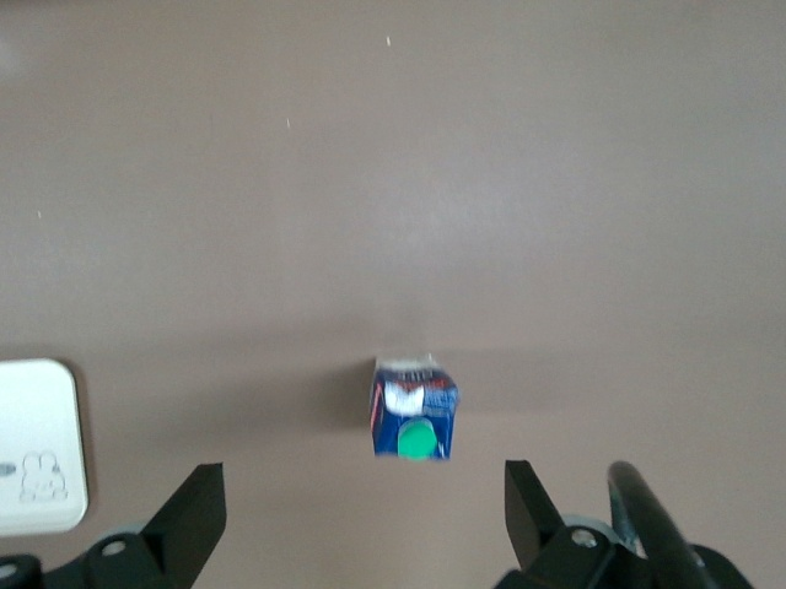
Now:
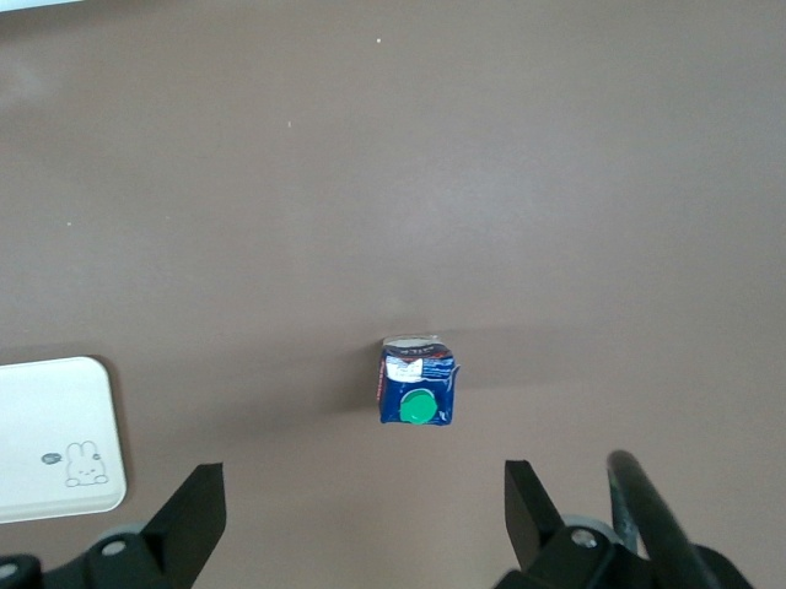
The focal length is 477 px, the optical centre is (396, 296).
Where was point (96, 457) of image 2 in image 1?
[55, 469]
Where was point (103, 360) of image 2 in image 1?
[69, 363]
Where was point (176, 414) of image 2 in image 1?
[147, 425]
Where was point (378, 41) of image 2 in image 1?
[388, 41]
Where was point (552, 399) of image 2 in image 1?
[547, 427]
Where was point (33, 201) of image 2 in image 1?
[0, 187]
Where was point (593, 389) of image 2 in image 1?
[590, 419]
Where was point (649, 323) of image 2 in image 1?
[650, 353]
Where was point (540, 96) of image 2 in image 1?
[554, 111]
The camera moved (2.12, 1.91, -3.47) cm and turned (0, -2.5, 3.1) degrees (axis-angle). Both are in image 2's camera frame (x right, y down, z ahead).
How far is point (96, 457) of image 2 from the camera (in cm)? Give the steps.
Match in image 1: (55, 469)
Lens distortion: small
Corrected for the turn = (55, 469) rotated by (0, 2.5, -3.1) degrees = (95, 481)
Shift in y = 481 − 457 = 24 px
Pixels from centre = 481 − 296 = 185 px
Depth = (focal length × move down − pixels from centre × move ahead) ÷ shift = (477 × 1.91 − 185 × (-3.47)) ÷ 24 = (911.07 − (-641.95)) ÷ 24 = 1553.02 ÷ 24 = 64.7 cm
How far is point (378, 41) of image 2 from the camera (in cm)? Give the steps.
Match in image 1: (388, 41)
Lens distortion: small
Corrected for the turn = (388, 41) rotated by (0, 2.5, -3.1) degrees = (395, 41)
Shift in x = 395 − 378 = 17 px
Pixels from centre = 395 − 396 = -1 px
Depth = (focal length × move right − pixels from centre × move ahead) ÷ shift = (477 × 2.12 − (-1) × (-3.47)) ÷ 17 = (1011.24 − 3.47) ÷ 17 = 1007.77 ÷ 17 = 59.3 cm
